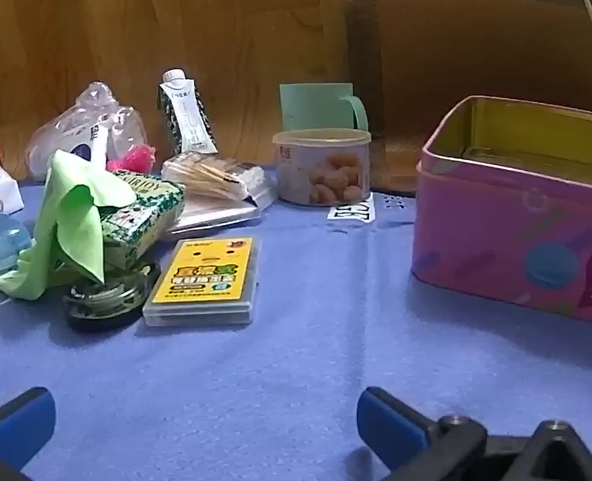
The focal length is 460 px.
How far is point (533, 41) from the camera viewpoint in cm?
45.2

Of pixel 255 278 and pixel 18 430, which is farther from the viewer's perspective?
pixel 255 278

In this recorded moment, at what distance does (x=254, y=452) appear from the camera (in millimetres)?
146

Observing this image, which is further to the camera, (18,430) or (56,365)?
(56,365)

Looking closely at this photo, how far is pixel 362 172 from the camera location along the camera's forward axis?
0.38m

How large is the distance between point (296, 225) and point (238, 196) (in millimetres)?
52

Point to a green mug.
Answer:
[320,108]

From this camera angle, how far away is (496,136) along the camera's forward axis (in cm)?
46.4

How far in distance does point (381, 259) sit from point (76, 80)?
1.753 ft

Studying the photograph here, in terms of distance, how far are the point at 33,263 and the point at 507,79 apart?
50.6 centimetres

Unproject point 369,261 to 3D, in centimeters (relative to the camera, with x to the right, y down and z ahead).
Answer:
(4.3, 1.2, 27.0)

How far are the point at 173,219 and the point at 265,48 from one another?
0.34 m

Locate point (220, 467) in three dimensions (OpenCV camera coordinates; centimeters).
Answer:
(-2.3, 7.5, 14.0)

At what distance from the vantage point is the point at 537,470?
0.07 meters

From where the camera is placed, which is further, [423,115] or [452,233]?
[423,115]

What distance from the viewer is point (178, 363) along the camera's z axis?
19.2cm

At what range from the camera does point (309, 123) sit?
0.47 metres

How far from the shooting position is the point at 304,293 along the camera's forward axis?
24.2cm

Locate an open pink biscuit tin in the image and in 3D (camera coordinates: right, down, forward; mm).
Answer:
[571, 232], at (133, -7, 192)

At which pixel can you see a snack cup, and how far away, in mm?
(320,167), 361 mm
